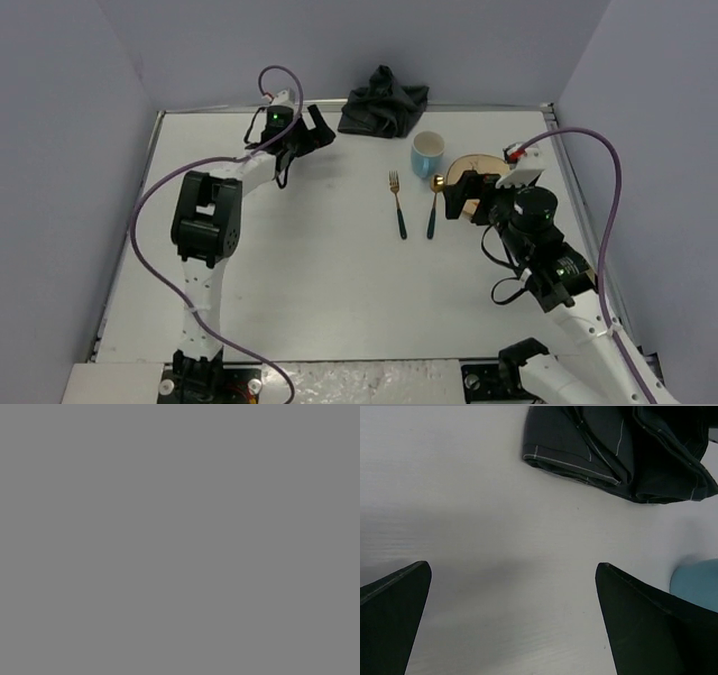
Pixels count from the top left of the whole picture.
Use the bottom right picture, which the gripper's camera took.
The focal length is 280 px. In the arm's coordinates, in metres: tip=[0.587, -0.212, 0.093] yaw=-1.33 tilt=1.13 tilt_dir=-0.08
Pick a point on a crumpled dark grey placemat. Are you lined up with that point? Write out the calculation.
Crumpled dark grey placemat: at (626, 424)
Spot straight below the gripper: (468, 570)
Error right in the picture ≈ 0.122 m
Error up in the picture ≈ 0.128 m
Picture right, in the arm's axes = (cos(yaw), sin(yaw)) = (cos(-1.33), sin(-1.33)) = (0.238, -0.971)
Picture up, in the arm's axes = (-sin(yaw), cos(yaw)) = (0.971, 0.238)
Move = error right × picture right + error up × picture up = 0.122 × (0.238, -0.971) + 0.128 × (0.971, 0.238) = (0.153, -0.088) m
New position = tip + move = (0.587, -0.212) + (0.153, -0.088) = (0.740, -0.300) m
Length of the move = √(0.153² + (-0.088)²) = 0.177 m
Lined up (within 0.02 m)? 0.177 ≥ 0.02, so no
